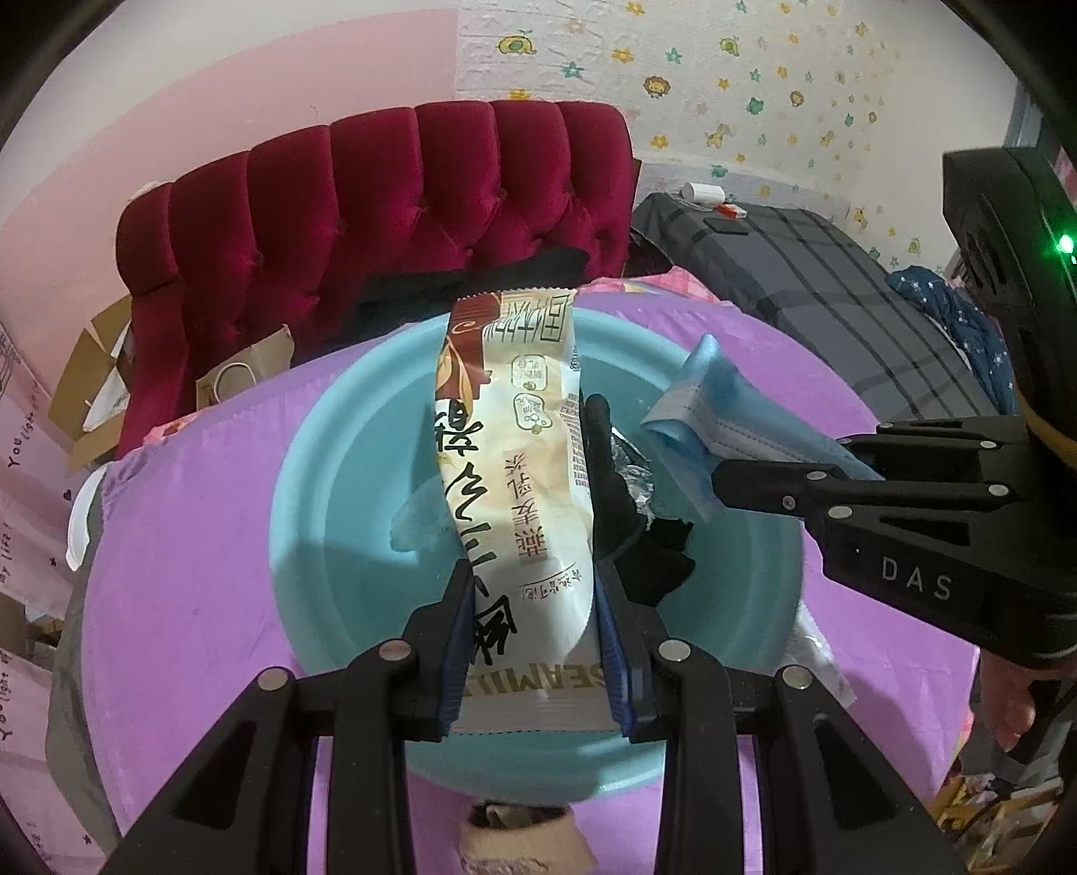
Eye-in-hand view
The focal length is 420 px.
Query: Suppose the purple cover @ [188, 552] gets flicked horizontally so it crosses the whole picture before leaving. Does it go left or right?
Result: Right.
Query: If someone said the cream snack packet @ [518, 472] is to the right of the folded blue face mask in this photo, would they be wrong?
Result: Yes.
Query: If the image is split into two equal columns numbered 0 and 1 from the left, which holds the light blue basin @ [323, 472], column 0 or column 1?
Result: Column 0.
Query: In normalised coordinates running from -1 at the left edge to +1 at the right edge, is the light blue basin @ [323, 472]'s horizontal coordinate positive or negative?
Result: Negative.
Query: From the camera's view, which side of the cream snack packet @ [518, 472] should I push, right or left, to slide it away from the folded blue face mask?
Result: Right.
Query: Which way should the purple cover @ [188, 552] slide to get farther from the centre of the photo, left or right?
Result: Left.
